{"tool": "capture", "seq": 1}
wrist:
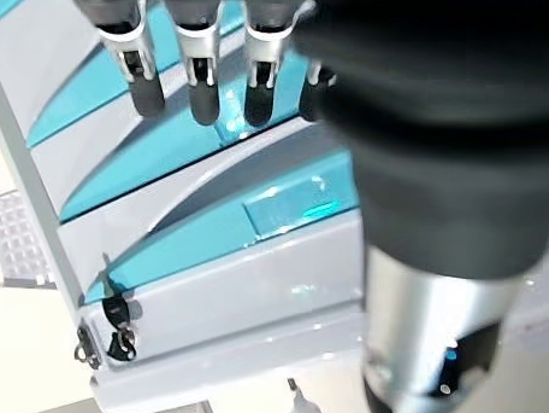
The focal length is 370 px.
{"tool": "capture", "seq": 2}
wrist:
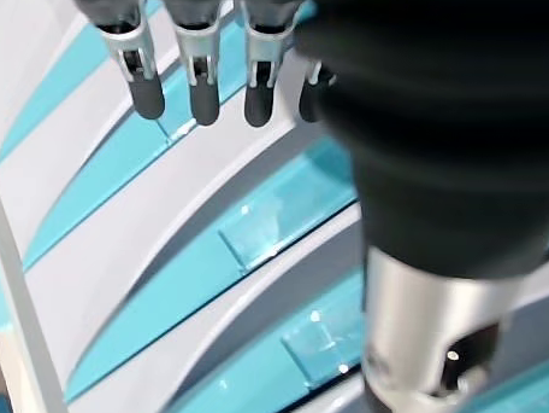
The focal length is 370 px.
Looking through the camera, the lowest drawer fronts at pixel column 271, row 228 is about 18.5 centimeters away.
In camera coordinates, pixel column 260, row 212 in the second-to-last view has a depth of 24.1 centimeters.
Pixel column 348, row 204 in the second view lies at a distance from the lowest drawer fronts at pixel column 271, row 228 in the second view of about 3.8 centimeters.
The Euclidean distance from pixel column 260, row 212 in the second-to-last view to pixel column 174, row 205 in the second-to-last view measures 6.1 centimeters.
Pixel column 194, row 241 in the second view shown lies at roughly 19.6 centimeters from the camera.
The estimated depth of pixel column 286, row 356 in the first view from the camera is 24.0 centimeters.
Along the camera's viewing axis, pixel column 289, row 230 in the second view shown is 18.2 centimeters out.
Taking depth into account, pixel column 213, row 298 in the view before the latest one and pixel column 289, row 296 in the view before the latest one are 5.4 centimeters apart.
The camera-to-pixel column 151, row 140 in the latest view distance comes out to 22.4 centimeters.
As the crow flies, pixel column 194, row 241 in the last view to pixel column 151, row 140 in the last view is 7.3 centimeters.
